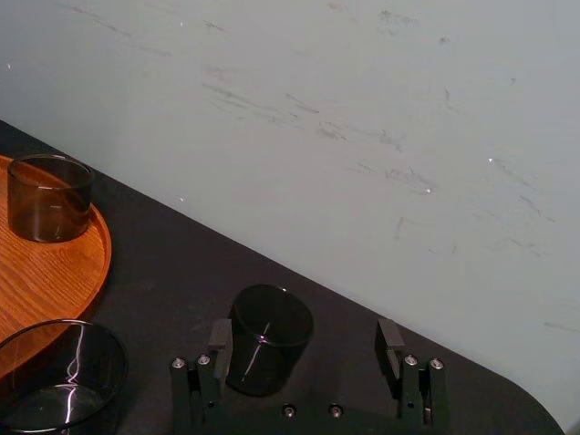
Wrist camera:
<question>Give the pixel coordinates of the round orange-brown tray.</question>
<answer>(62, 273)</answer>
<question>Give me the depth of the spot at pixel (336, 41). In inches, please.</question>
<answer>14.0 inches</answer>
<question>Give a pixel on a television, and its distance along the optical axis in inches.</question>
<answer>can't see any television</answer>
